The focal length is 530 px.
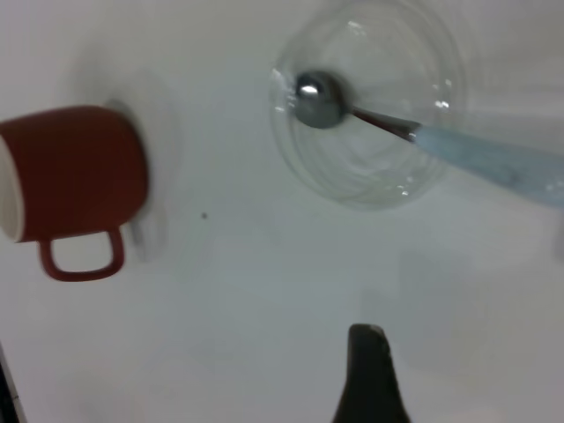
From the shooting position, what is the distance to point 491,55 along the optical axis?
192mm

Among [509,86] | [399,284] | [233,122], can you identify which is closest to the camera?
[509,86]

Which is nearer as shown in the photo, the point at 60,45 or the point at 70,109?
the point at 70,109

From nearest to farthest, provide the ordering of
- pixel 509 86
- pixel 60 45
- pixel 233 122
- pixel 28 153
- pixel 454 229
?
pixel 509 86 < pixel 454 229 < pixel 233 122 < pixel 28 153 < pixel 60 45

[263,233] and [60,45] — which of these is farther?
[60,45]

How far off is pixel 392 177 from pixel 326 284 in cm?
7.2

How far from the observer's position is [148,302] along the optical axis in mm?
432

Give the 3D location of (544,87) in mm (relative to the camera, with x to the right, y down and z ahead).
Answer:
(89, -43, 181)

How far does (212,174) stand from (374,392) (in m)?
0.249

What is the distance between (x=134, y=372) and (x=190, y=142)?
0.246 m

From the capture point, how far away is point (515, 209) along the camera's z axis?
0.197 m

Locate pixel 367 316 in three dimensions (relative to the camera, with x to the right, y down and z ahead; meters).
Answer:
(0.044, 0.049, 0.261)

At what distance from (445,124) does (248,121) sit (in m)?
0.118

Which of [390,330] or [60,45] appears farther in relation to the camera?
[60,45]

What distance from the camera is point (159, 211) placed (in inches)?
15.26

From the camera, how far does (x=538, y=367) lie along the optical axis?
202 mm

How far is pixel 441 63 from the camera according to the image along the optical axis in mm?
207

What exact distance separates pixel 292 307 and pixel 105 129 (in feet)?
0.594

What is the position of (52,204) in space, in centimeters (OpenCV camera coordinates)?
(-14.1, -0.8, 34.0)

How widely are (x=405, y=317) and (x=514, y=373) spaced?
0.050 metres

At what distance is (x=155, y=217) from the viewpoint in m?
0.393

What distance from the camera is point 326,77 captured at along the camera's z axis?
245 millimetres

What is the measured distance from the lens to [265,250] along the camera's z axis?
0.308 metres
